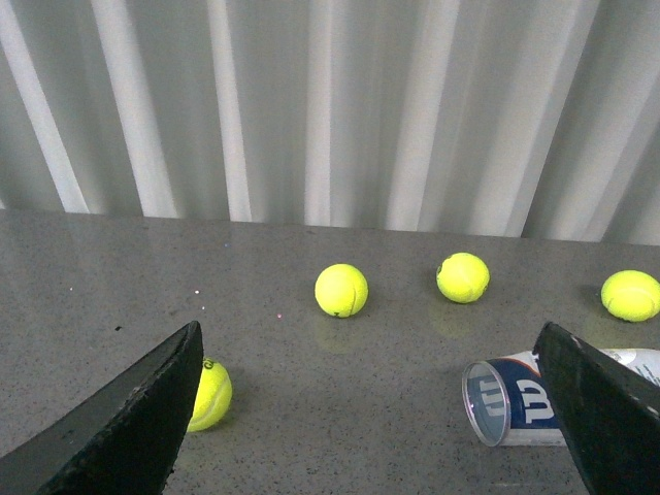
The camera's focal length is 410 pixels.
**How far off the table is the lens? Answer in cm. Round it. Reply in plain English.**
The lens's height over the table is 35 centimeters.

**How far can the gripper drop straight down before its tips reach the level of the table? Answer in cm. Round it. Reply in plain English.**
The fingertips are 28 centimeters off the table.

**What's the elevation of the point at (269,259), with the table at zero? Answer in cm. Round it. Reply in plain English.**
Measured up from the table, the point at (269,259) is at 0 centimeters.

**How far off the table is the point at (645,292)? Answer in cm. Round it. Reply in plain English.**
Relative to the table, the height of the point at (645,292) is 5 centimeters.

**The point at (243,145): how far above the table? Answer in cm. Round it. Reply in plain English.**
Measured up from the table, the point at (243,145) is at 15 centimeters.

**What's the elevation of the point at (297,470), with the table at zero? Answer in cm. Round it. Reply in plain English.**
Relative to the table, the height of the point at (297,470) is 0 centimeters.

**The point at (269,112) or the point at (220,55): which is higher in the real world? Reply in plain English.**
Of the point at (269,112) and the point at (220,55), the point at (220,55) is higher.

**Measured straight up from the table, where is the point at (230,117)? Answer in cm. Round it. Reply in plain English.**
Measured up from the table, the point at (230,117) is at 19 centimeters.

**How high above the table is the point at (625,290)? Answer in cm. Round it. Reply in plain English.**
Relative to the table, the height of the point at (625,290) is 5 centimeters.

